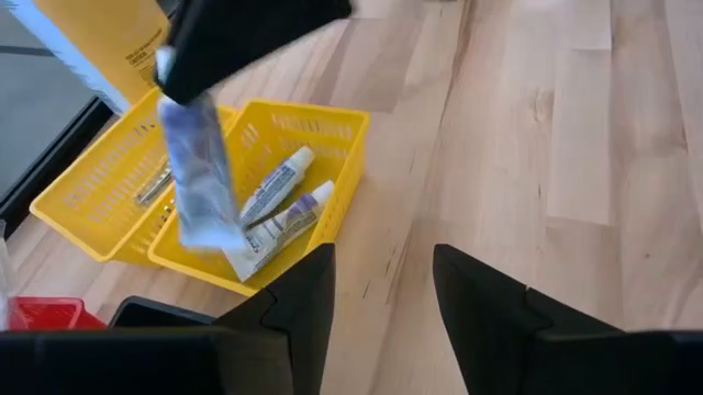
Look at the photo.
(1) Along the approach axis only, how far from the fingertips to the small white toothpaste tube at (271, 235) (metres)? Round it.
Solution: 0.14 metres
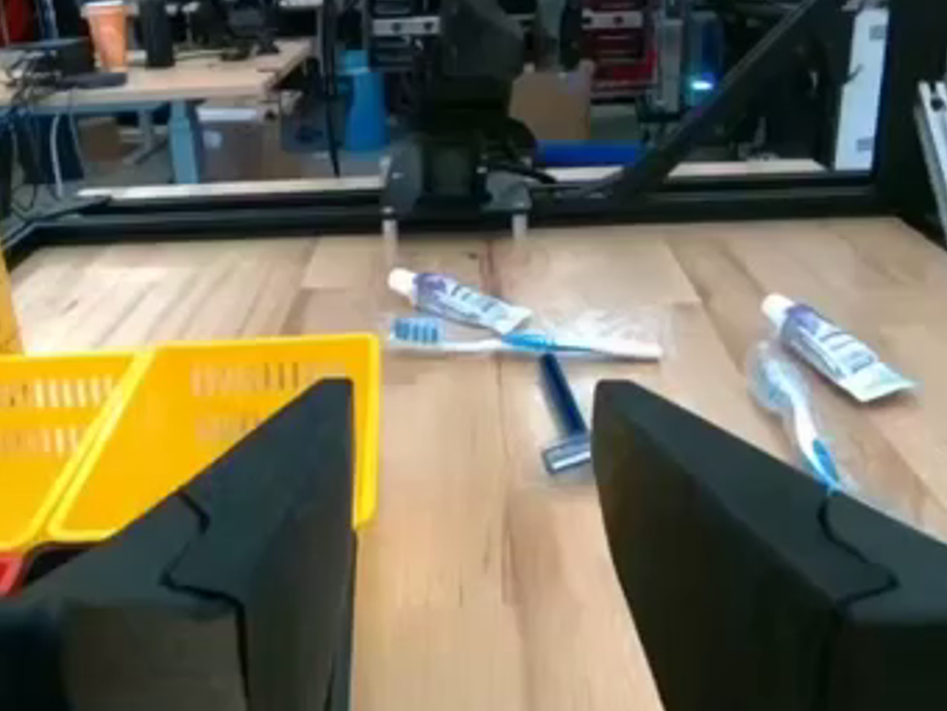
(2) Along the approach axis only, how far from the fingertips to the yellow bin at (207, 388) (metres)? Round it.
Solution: 0.30 metres
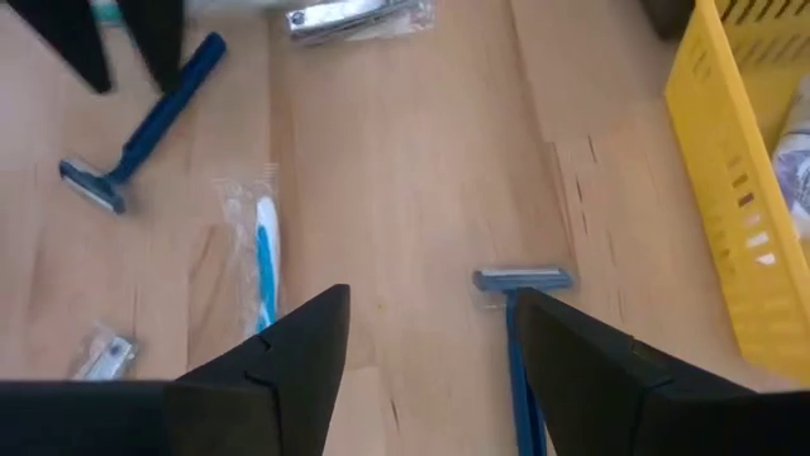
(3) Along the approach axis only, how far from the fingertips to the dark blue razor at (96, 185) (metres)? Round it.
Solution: 0.11 metres
